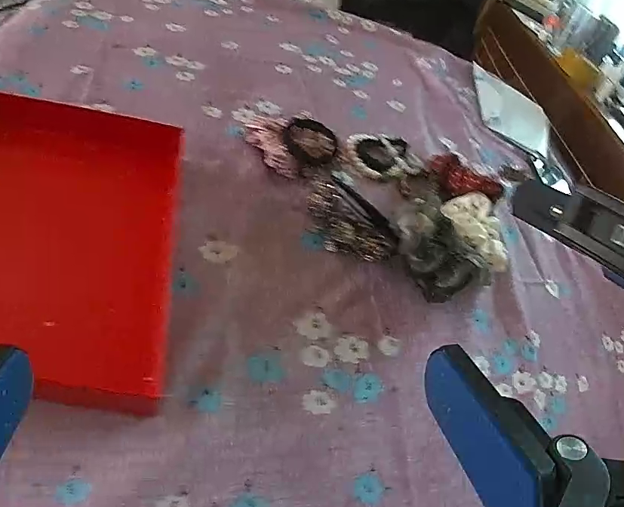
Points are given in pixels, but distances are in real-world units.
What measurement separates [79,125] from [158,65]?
0.558 ft

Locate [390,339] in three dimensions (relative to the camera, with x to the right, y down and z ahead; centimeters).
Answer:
(6.3, 6.8, 36.0)

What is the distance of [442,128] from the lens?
61.8cm

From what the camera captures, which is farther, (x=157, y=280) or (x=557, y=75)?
(x=557, y=75)

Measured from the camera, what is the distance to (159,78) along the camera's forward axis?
0.458 meters

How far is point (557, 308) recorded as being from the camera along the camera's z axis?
0.472 metres

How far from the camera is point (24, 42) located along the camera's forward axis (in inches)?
16.20

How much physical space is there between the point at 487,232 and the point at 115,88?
0.404 meters

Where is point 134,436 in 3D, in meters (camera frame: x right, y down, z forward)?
(-0.098, 0.109, 0.241)

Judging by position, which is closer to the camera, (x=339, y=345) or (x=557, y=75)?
(x=339, y=345)

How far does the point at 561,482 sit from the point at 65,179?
363 millimetres

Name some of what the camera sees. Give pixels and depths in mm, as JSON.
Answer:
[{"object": "counter", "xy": [272, 464], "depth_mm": 265}, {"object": "red tray", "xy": [7, 238], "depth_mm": 273}]

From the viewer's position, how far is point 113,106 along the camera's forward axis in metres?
0.406

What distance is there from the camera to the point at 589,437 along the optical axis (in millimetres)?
377

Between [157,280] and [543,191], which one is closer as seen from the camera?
[543,191]

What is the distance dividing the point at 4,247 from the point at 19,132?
12.1 cm

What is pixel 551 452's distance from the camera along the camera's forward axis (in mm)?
75

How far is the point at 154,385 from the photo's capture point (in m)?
0.242
